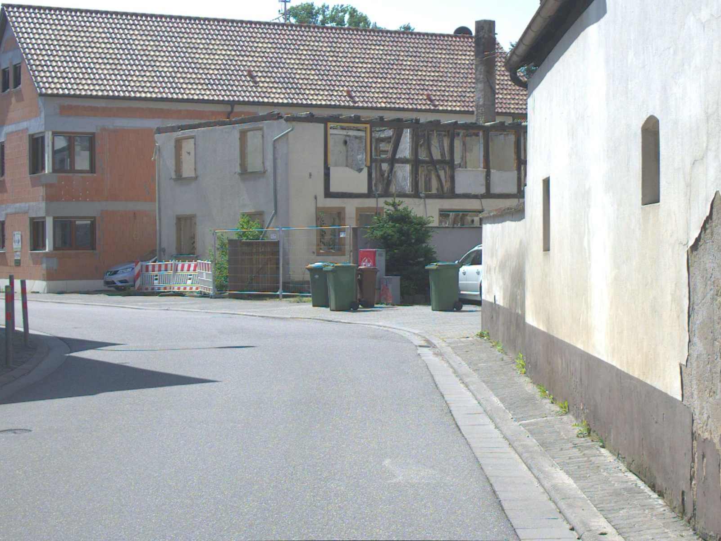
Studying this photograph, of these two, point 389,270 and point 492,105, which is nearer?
point 389,270

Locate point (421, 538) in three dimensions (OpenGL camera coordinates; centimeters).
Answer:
(32, -139, -810)

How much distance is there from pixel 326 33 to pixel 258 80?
583 centimetres

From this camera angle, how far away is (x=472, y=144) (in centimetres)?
5289

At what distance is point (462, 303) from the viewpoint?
3456 centimetres

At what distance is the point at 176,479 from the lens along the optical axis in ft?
32.3

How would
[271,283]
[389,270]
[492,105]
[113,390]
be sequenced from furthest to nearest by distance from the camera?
[492,105] → [271,283] → [389,270] → [113,390]

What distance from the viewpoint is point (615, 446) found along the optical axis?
10803 mm

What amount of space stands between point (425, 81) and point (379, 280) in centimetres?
2674

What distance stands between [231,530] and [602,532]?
1.95 meters

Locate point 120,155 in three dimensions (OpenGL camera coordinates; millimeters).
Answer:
(-8629, 4098, -55572)

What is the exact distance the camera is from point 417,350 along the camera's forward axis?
21434mm

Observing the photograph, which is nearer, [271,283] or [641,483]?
[641,483]

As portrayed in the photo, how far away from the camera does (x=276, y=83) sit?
58968mm

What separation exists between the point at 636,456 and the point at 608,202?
203 cm

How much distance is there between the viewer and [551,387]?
14.9 meters

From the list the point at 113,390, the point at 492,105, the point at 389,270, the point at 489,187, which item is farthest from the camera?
the point at 492,105

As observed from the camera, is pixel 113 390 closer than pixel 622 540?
No

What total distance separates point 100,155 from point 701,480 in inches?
2118

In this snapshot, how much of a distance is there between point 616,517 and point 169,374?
10127 millimetres

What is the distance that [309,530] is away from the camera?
26.9 ft

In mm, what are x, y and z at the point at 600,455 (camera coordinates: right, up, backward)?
(1629, -1248, -10501)

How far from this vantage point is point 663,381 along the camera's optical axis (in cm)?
879
